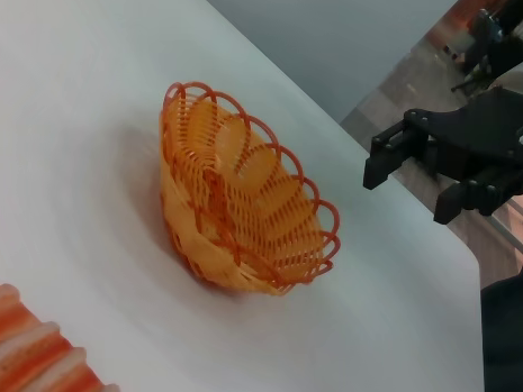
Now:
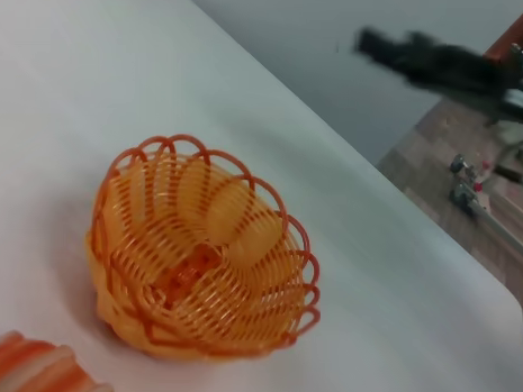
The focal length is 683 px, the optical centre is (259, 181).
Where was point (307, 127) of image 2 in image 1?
[270, 82]
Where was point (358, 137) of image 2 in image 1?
[322, 95]
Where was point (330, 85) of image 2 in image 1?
[294, 42]
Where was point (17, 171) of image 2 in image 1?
out of view
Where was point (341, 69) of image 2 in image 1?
[305, 24]
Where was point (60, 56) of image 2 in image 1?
[11, 0]
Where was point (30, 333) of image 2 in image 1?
out of view
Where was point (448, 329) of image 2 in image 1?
[403, 281]
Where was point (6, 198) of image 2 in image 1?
out of view
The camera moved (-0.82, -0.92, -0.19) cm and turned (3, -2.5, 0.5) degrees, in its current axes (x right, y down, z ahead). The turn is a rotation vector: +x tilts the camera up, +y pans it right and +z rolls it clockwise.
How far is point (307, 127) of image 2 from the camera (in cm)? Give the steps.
Match in image 1: (270, 82)
Lens distortion: small
Corrected for the turn = (270, 82) rotated by (-3, 2.5, -0.5) degrees = (299, 118)
Parallax in y = 118 - 127 = -9 px, too small to triangulate
Depth ~ 74.1 cm
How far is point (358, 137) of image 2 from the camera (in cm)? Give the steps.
Match in image 1: (322, 95)
Lens distortion: small
Corrected for the turn = (322, 95) rotated by (-3, 2.5, -0.5) degrees = (351, 130)
Parallax in x = 351 - 358 = -7 px, too small to triangulate
Depth ~ 88.6 cm
